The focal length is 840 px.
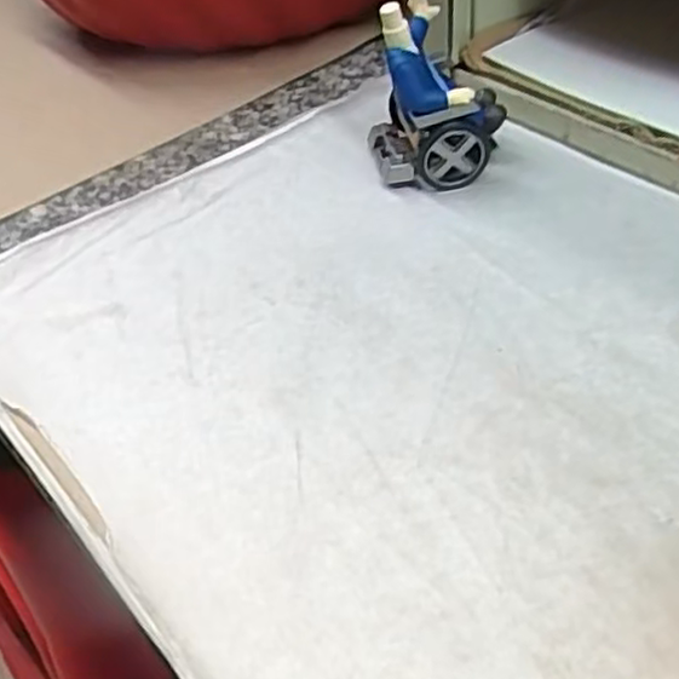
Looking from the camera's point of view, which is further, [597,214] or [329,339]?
[597,214]

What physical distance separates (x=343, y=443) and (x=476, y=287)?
0.077 meters

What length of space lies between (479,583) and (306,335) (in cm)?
10.0

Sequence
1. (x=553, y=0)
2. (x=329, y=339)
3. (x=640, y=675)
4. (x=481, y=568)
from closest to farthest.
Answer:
(x=640, y=675) < (x=481, y=568) < (x=329, y=339) < (x=553, y=0)

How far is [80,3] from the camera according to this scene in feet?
1.297

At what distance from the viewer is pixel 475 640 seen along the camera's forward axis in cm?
19.4

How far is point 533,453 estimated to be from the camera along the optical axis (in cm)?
23.0

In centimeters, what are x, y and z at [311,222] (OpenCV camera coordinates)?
(-1.0, -4.4, 31.5)

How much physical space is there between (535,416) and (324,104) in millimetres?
192

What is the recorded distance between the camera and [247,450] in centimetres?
23.8

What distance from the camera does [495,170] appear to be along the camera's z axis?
0.327m

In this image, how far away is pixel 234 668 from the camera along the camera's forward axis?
0.193 meters

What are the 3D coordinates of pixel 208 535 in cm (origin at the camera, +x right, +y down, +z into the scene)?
(-3.4, 5.1, 21.9)

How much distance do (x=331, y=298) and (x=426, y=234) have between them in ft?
0.159

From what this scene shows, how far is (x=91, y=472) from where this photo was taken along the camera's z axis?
0.239 metres

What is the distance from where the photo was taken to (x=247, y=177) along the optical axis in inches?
13.20

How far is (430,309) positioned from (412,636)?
0.115 metres

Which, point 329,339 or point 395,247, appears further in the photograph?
point 395,247

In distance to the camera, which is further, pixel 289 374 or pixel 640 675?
pixel 289 374

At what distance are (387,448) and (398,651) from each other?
6.0 cm

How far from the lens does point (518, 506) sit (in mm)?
218

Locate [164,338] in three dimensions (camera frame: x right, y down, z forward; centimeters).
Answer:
(-5.8, 0.0, 27.7)

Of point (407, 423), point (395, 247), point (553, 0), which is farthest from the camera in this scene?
point (553, 0)
